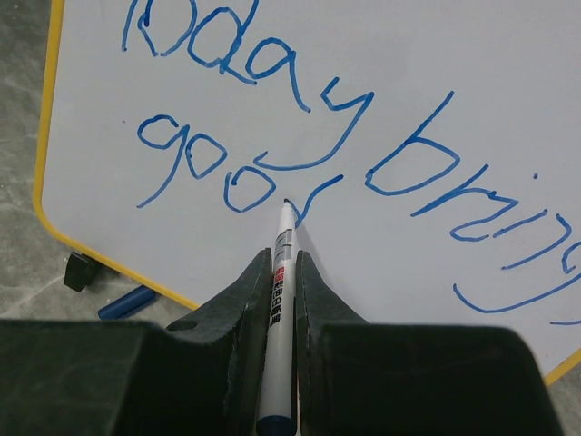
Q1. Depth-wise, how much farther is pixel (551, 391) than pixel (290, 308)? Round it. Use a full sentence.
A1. Relative to pixel (290, 308), pixel (551, 391) is further back by 17 centimeters.

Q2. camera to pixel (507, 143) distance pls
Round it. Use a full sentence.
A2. Pixel (507, 143) lies at roughly 17 centimeters from the camera.

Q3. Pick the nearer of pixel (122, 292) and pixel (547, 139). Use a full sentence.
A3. Checking pixel (122, 292) against pixel (547, 139), the one with less depth is pixel (547, 139).

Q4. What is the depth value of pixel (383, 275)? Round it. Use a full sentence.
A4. Relative to the camera, pixel (383, 275) sits at a depth of 21 centimeters.

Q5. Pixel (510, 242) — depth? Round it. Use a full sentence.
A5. Seen from the camera, pixel (510, 242) lies at a depth of 19 centimeters.

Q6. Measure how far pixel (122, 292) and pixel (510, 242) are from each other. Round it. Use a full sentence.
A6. Pixel (122, 292) and pixel (510, 242) sit about 26 centimeters from each other.

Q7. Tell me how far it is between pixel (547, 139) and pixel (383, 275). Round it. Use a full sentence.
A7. A string stretched from pixel (547, 139) to pixel (383, 275) would measure 11 centimeters.

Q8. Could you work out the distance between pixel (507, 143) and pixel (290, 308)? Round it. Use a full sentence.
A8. The actual distance between pixel (507, 143) and pixel (290, 308) is close to 13 centimeters.

